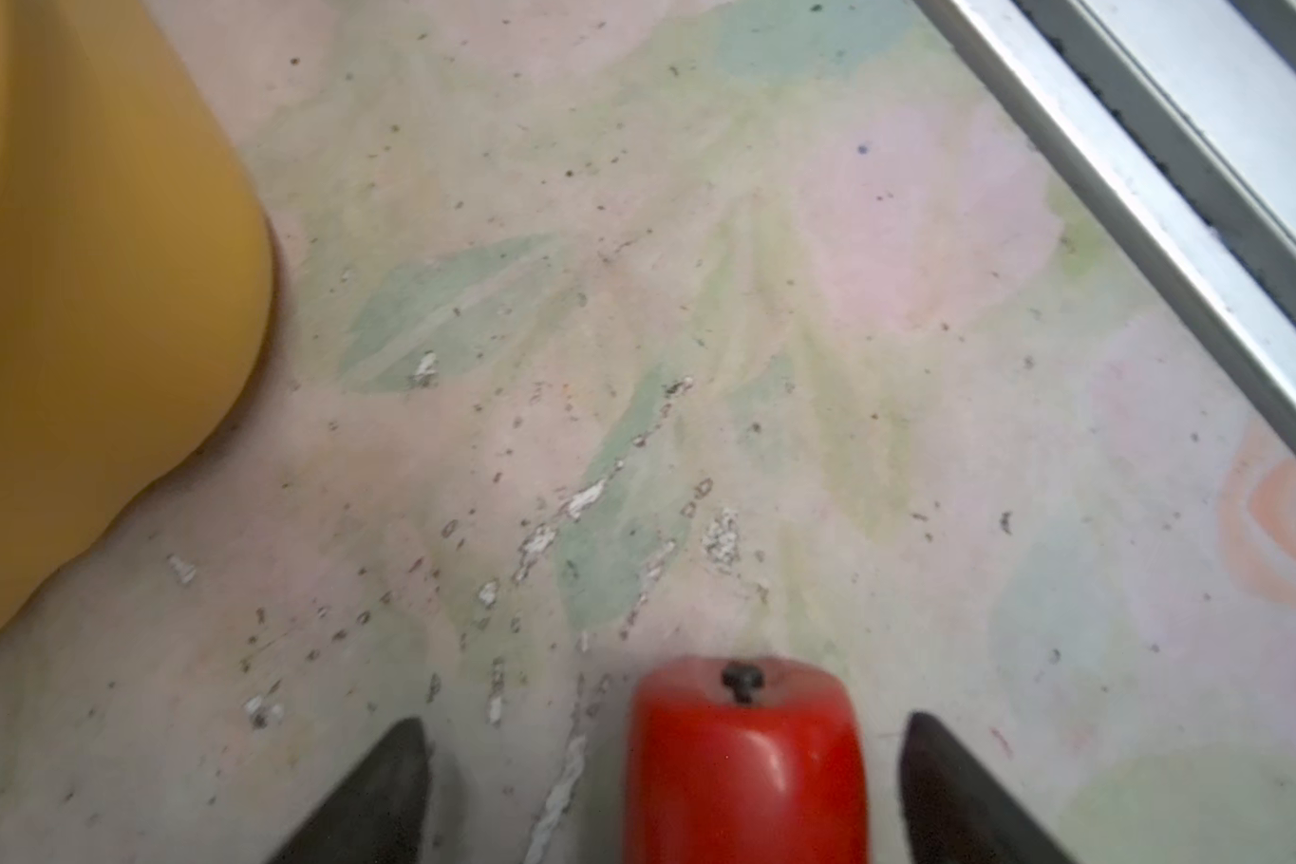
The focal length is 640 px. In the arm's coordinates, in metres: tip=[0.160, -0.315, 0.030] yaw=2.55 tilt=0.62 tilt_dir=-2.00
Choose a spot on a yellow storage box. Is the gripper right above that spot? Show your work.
Yellow storage box: at (33, 347)
Spot straight below the gripper: (675, 681)
Error right in the image ≈ -0.070 m
Error up in the image ≈ 0.050 m
Image right, in the arm's axes = (cos(yaw), sin(yaw)) = (cos(2.55), sin(2.55)) = (-0.830, 0.558)
Image up, in the arm's axes = (-sin(yaw), cos(yaw)) = (-0.558, -0.830)
Move = error right × image right + error up × image up = -0.070 × (-0.830, 0.558) + 0.050 × (-0.558, -0.830) = (0.030, -0.081) m
New position = tip + move = (0.160, -0.315) + (0.030, -0.081) = (0.190, -0.396) m
Distance to move = √(0.030² + (-0.081)²) = 0.086 m
Lined up (within 0.02 m)? 0.086 ≥ 0.02, so no
